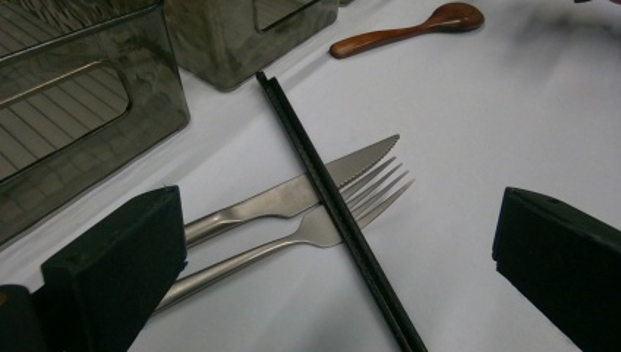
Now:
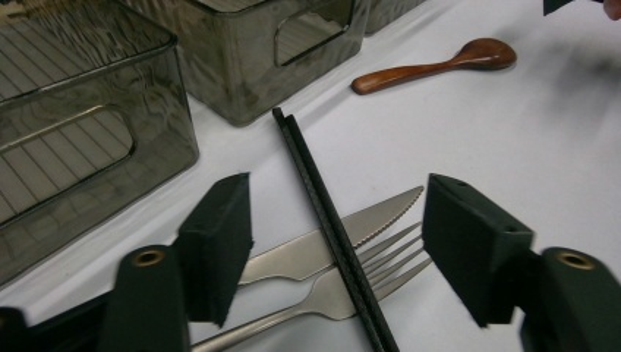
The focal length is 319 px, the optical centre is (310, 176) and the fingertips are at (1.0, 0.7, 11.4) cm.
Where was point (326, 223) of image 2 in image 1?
[311, 168]
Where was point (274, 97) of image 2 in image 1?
[257, 64]
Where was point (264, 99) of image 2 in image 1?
[247, 65]
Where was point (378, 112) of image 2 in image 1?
[355, 73]
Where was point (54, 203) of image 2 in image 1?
[54, 160]
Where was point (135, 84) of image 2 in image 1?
[127, 42]
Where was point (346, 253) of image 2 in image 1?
[331, 192]
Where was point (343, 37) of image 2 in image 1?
[318, 5]
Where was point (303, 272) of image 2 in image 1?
[293, 209]
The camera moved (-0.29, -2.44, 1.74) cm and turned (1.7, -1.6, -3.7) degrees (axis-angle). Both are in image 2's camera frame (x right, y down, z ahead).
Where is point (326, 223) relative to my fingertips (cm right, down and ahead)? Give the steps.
Same point in image 1: (311, 168)
Lens distortion: small
Corrected for the turn = (311, 168) rotated by (-1.7, 1.6, 3.7) degrees = (320, 178)
Parallax in y = 178 - 223 = -45 px
Pixels from centre = 178 - 176 = 2 px
Depth = (focal length * move down - pixels from centre * move ahead) / parallax = (319 * (-2.44) - 2 * 1.74) / (-45) = (-778.36 - 3.48) / (-45) = -781.84 / (-45) = 17.4 cm
Right of the camera = (x - centre x) * depth / focal length = (326 - 310) * 17.4 / 319 = 0.9 cm
Down from the camera = (y - centre y) * depth / focal length = (223 - 176) * 17.4 / 319 = 2.6 cm
From the fingertips = (right, down, depth) - fingertips = (0.9, 2.6, 17.4) - (1.0, 0.7, 11.4) = (-0.1, 1.9, 6.0) cm
Is that point where the fingertips would close? no
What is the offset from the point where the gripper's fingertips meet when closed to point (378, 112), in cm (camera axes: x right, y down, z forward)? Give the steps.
Same point in image 1: (355, 73)
Lens distortion: small
Corrected for the turn = (355, 73) rotated by (-1.7, 1.6, 3.7) degrees = (370, 86)
Parallax in y = 86 - 112 = -26 px
Pixels from centre = 86 - 176 = -90 px
Depth = (focal length * move down - pixels from centre * move ahead) / parallax = (319 * (-2.44) - (-90) * 1.74) / (-26) = (-778.36 - (-156.6)) / (-26) = -621.76 / (-26) = 23.9 cm
Right of the camera = (x - centre x) * depth / focal length = (378 - 310) * 23.9 / 319 = 5.1 cm
Down from the camera = (y - centre y) * depth / focal length = (112 - 176) * 23.9 / 319 = -4.8 cm
From the fingertips = (right, down, depth) - fingertips = (5.1, -4.8, 23.9) - (1.0, 0.7, 11.4) = (4.1, -5.5, 12.5) cm
Is that point where the fingertips would close? no
